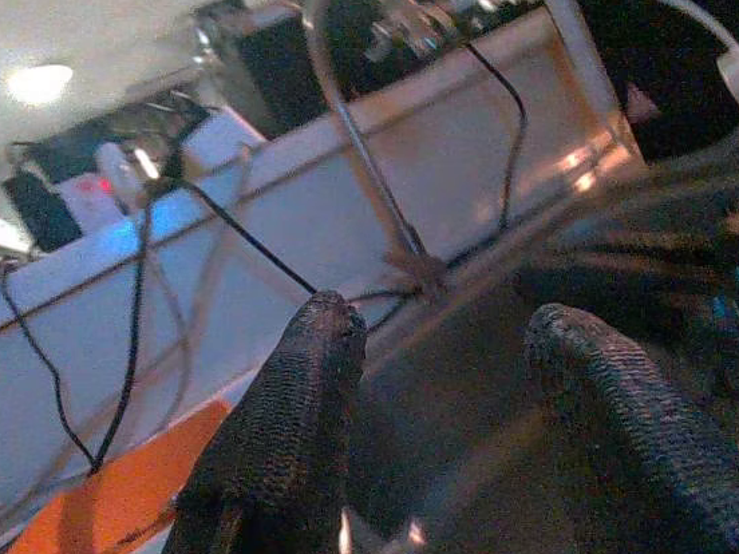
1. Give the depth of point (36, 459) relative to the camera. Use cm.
48.9 cm or so.
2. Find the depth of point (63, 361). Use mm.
I'd estimate 503 mm.
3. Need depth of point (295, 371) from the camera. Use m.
I'd estimate 0.075 m.
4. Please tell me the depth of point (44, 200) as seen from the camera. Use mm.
Maybe 562 mm.
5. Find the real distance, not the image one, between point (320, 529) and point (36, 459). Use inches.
About 20.8 in, straight-line.
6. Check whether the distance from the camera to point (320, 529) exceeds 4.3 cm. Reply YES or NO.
YES
